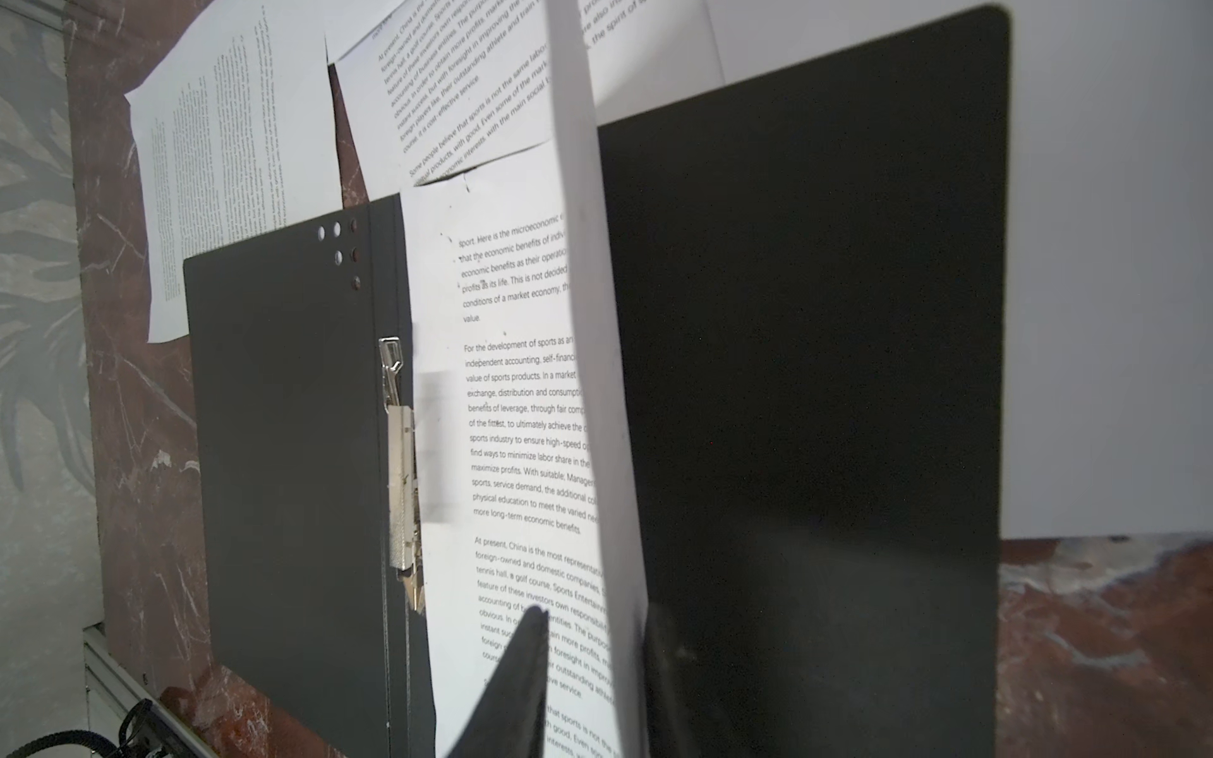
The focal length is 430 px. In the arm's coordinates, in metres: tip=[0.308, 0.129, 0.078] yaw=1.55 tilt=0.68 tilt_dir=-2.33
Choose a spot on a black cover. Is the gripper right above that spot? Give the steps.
Black cover: at (806, 196)
Going straight down, the gripper lands at: (682, 528)
Offset right in the picture ~ 0.038 m
Offset up in the picture ~ 0.102 m
Picture right, in the arm's axes = (cos(yaw), sin(yaw)) = (cos(1.55), sin(1.55)) = (0.021, 1.000)
Picture up, in the arm's axes = (-sin(yaw), cos(yaw)) = (-1.000, 0.021)
Move = offset right * picture right + offset up * picture up = 0.038 * (0.021, 1.000) + 0.102 * (-1.000, 0.021) = (-0.101, 0.040) m
New position = tip + move = (0.308, 0.129) + (-0.101, 0.040) = (0.207, 0.169) m
Distance to move = sqrt((-0.101)**2 + 0.040**2) = 0.109 m
Lined up (within 0.02 m)? 0.109 >= 0.02, so no
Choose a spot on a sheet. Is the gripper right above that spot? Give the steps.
Sheet: at (234, 103)
Going straight down, the gripper lands at: (682, 528)
Offset right in the picture ~ -0.322 m
Offset up in the picture ~ 0.227 m
Picture right, in the arm's axes = (cos(yaw), sin(yaw)) = (cos(1.55), sin(1.55)) = (0.021, 1.000)
Picture up, in the arm's axes = (-sin(yaw), cos(yaw)) = (-1.000, 0.021)
Move = offset right * picture right + offset up * picture up = -0.322 * (0.021, 1.000) + 0.227 * (-1.000, 0.021) = (-0.234, -0.317) m
New position = tip + move = (0.308, 0.129) + (-0.234, -0.317) = (0.074, -0.188) m
Distance to move = sqrt((-0.234)**2 + (-0.317)**2) = 0.394 m
Lined up (within 0.02 m)? 0.394 >= 0.02, so no
